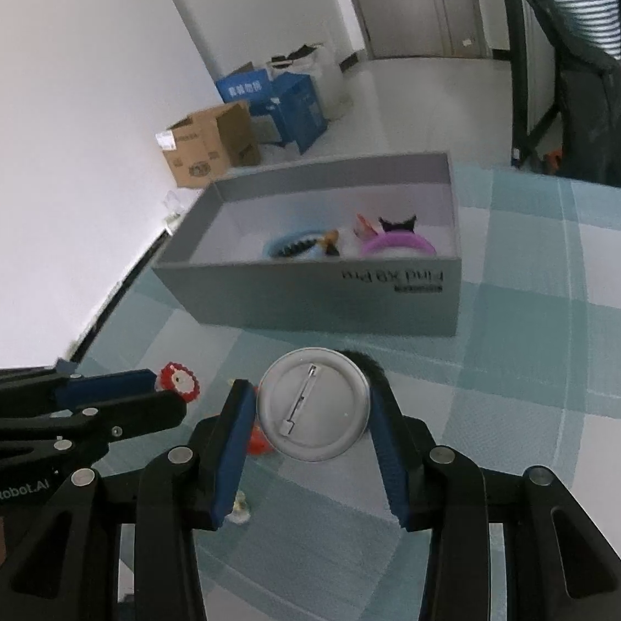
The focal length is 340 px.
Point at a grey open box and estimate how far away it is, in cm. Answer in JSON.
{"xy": [319, 295], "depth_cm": 17.7}
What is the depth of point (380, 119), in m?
1.276
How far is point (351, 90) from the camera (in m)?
1.596
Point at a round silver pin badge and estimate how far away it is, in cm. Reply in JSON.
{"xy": [314, 413], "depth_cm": 11.5}
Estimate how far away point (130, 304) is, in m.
0.284
